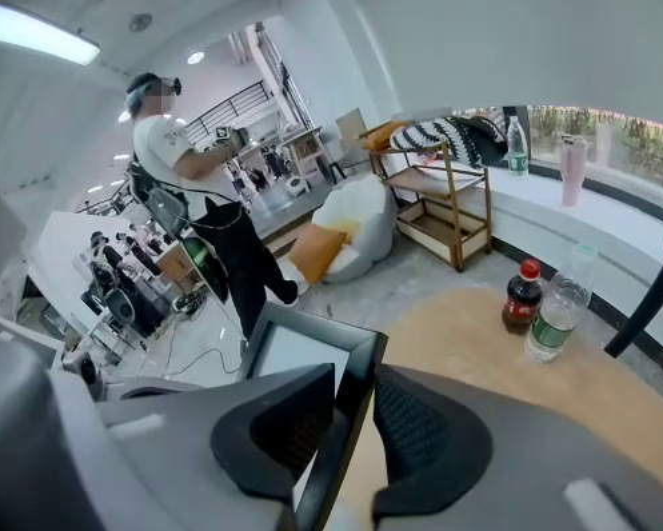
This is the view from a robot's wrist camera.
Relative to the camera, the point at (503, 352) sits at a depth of 10.9 inches.
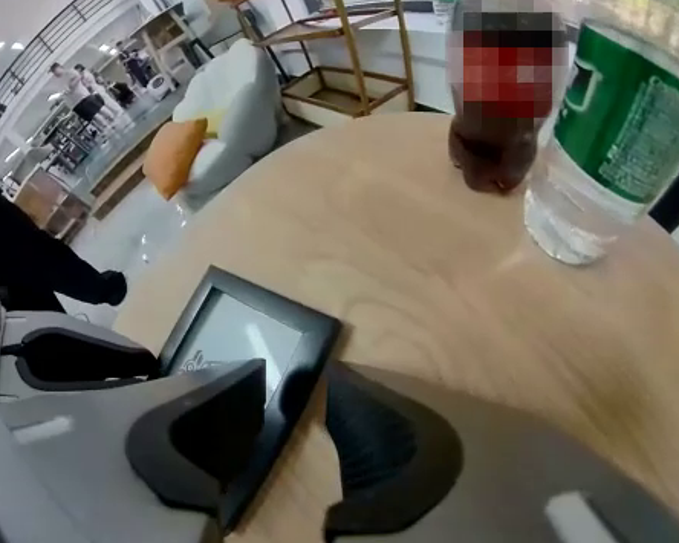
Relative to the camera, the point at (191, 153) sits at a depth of 32.5 inches.
